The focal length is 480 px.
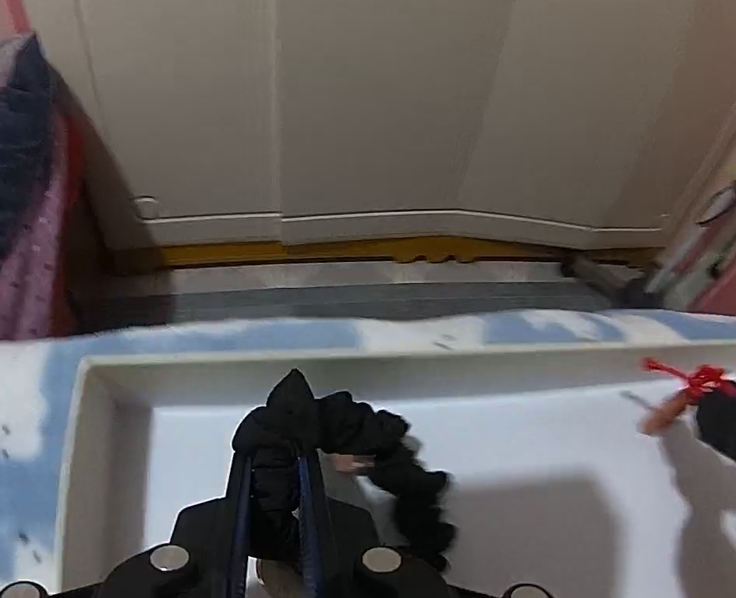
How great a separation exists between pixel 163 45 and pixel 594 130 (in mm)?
871

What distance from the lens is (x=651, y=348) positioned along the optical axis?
0.177m

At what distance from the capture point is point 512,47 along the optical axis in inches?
30.57

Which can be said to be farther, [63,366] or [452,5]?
[452,5]

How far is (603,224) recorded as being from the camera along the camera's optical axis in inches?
46.81

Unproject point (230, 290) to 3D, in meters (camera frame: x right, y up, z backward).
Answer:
(-0.319, 0.023, -1.090)

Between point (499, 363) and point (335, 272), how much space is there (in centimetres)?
102.4

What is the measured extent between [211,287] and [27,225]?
568 millimetres

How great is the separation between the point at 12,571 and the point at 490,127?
3.272 feet

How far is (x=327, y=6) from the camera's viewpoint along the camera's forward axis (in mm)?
670

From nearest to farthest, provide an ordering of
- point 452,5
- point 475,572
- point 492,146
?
point 475,572 → point 452,5 → point 492,146

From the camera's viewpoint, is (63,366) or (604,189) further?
(604,189)

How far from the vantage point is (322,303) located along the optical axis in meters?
1.113

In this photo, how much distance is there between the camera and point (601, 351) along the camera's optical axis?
0.170 meters

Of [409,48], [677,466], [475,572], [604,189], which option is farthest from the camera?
[604,189]

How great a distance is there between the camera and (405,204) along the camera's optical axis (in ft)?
3.490

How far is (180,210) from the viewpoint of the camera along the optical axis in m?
0.951

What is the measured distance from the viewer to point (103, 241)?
37.66 inches

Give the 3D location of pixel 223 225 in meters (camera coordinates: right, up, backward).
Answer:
(-0.310, 0.164, -1.009)

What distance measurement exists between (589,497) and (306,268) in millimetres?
1035

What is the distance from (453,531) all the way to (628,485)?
9.7cm

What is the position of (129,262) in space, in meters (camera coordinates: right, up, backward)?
(-0.554, 0.096, -1.033)

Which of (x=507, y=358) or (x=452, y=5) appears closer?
(x=507, y=358)
